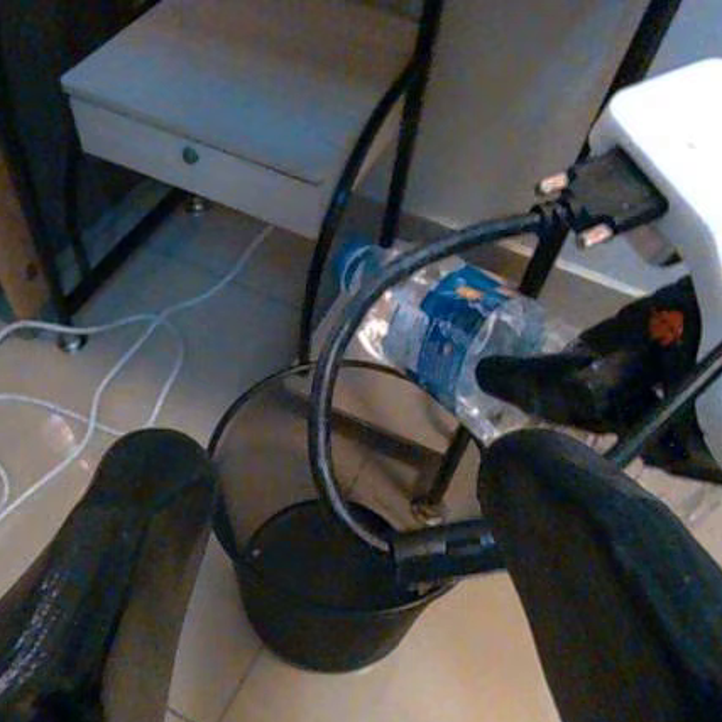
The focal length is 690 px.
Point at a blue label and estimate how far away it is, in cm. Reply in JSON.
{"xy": [469, 295], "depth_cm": 27.7}
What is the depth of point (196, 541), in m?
0.096
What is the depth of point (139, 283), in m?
1.003
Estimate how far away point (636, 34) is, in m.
0.432
